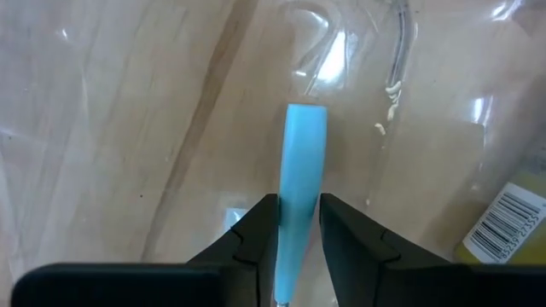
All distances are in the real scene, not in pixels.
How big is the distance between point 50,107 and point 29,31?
0.024 m

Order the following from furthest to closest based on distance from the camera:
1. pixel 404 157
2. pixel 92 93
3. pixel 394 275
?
pixel 404 157 > pixel 92 93 > pixel 394 275

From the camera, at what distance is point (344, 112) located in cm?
10.7

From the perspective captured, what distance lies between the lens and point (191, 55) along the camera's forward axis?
94 millimetres

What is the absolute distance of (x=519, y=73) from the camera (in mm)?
109

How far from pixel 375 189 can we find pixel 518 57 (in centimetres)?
7.5

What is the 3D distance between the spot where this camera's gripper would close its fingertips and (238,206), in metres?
0.027

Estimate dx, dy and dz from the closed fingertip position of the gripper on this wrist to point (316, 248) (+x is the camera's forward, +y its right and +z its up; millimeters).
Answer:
(19, 9, -24)

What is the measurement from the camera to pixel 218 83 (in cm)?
9.9

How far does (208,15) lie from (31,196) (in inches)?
3.79

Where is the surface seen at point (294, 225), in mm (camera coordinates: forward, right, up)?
(101, 7, -25)

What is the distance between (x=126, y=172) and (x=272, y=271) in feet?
0.220

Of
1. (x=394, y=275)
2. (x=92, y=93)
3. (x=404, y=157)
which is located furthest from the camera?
(x=404, y=157)

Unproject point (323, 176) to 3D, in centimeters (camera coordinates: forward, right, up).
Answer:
(11.6, 2.0, -0.9)

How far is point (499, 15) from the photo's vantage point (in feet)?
0.329

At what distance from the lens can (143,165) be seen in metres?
0.106

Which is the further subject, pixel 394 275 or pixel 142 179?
pixel 142 179

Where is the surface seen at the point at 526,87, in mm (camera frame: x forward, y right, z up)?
(111, 102, 28)

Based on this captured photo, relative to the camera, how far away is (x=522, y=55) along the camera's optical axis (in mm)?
106

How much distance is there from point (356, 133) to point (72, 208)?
117 mm

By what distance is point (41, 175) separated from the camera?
0.103m

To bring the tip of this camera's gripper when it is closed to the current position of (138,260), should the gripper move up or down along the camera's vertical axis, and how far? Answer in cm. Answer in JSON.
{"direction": "down", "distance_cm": 2.7}

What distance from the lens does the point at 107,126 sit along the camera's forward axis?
0.099m

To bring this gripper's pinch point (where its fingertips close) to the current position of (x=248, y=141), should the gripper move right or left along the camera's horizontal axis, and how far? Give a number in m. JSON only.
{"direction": "left", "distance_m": 0.020}

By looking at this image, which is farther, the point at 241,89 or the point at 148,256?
the point at 148,256

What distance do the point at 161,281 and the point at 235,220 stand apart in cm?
8.4

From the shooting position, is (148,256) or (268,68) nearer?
(268,68)
